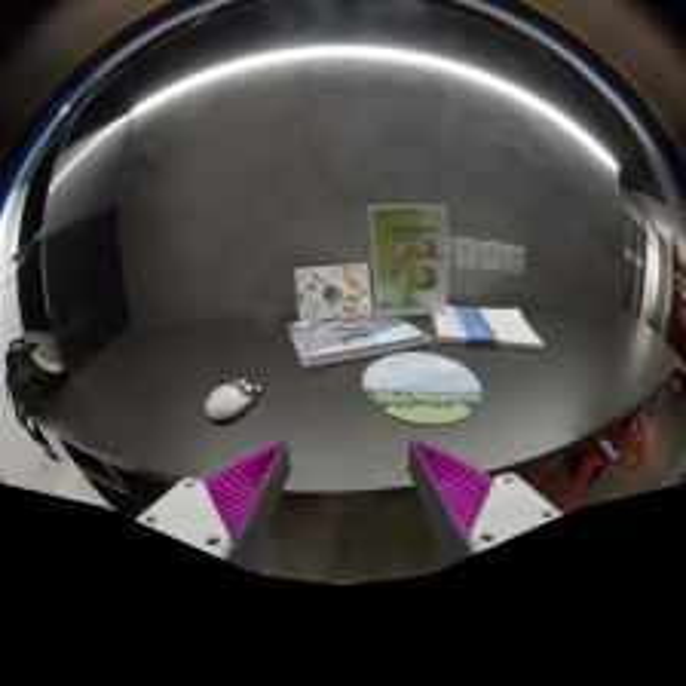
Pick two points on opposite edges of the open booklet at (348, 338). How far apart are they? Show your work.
Physical size: about 30.8 cm
Edge pixels: (294, 346), (418, 329)
Size in the image = sqrt((418 - 294)^2 + (346 - 329)^2) = 125 px
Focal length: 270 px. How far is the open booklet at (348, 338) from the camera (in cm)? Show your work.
Depth = focal length * physical size / size in the image = 270 * 30.8 / 125 = 66.5 cm
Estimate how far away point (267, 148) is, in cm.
60.7
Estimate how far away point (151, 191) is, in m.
0.62
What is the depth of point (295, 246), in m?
0.74
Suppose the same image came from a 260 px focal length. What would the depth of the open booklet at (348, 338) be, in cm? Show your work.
Depth = focal length * physical size / size in the image = 260 * 30.8 / 125 = 64.1 cm
